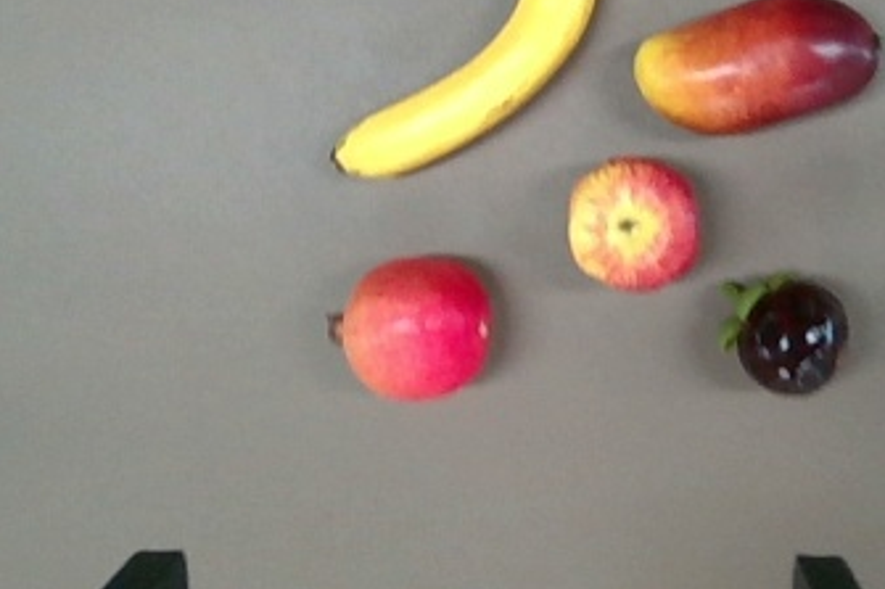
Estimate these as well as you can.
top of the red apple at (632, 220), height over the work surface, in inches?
2.5
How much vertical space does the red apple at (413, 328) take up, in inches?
2.7
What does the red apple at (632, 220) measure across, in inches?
2.5
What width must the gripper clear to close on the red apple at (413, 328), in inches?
3.4
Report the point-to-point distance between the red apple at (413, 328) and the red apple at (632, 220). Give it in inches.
4.9
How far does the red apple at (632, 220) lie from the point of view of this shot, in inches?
20.1
